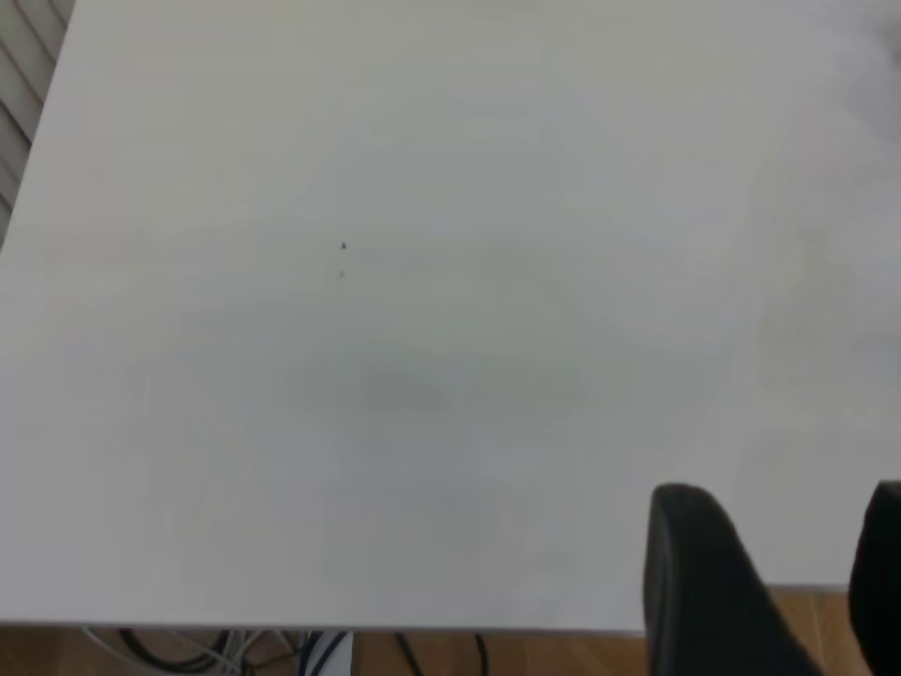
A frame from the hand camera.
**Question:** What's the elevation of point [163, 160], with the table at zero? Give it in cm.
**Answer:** 0.0

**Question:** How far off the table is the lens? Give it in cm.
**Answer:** 46.6

